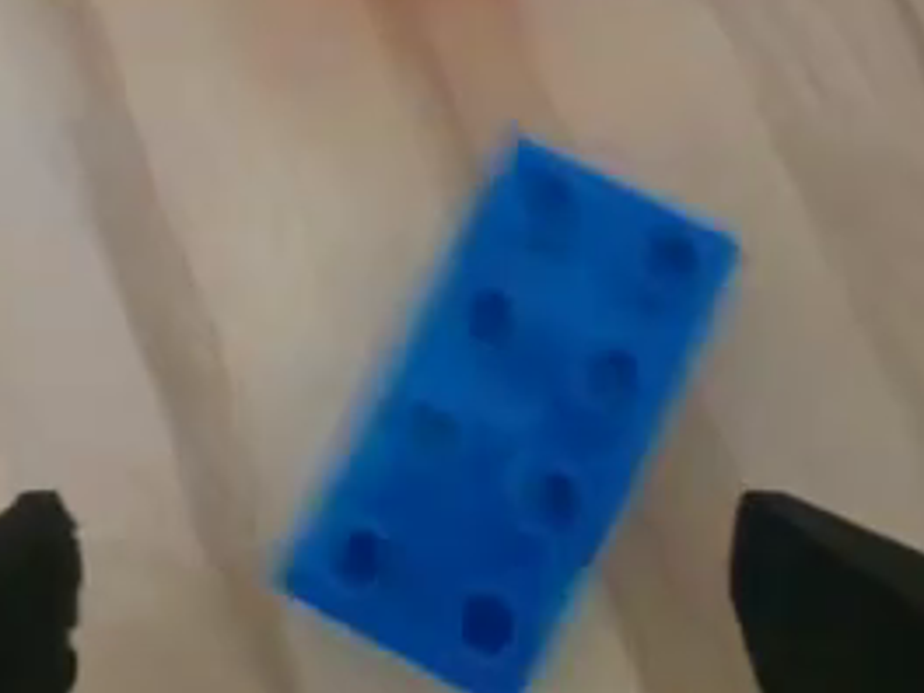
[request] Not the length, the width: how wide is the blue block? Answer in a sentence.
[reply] It measures about 3.2 centimeters.
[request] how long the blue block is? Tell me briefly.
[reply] Around 6.3 centimeters long.
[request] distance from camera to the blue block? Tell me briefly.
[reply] 13.5 centimeters or so.
